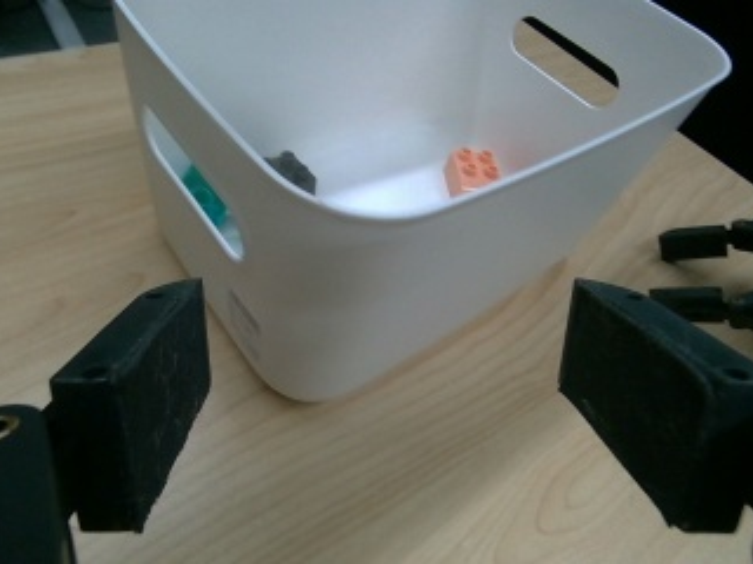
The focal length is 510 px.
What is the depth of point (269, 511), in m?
0.228
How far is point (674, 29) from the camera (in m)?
0.265
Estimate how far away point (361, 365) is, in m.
0.234
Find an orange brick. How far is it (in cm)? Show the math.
Position in the image: (471, 172)
Endpoints: (445, 177), (493, 159)
Size in pixels = √((493 - 445)² + (177 - 159)²) = 51 px
True size ≈ 3.7 cm
Depth = focal length × true size / size in pixels = 510 × 3.7 / 51 = 37.0 cm
